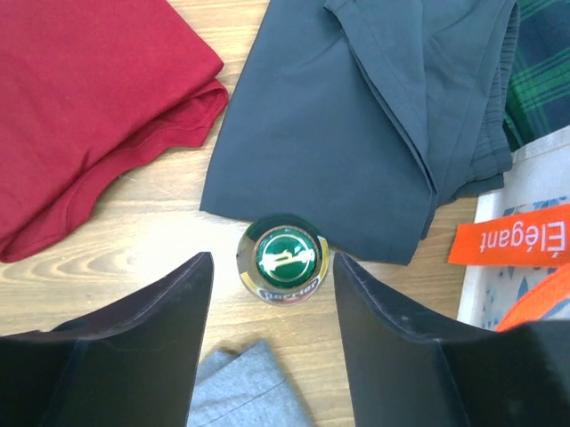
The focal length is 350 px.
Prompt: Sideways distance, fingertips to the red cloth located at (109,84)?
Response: Left by 15.8 cm

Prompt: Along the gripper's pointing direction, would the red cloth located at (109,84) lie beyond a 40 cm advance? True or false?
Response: False

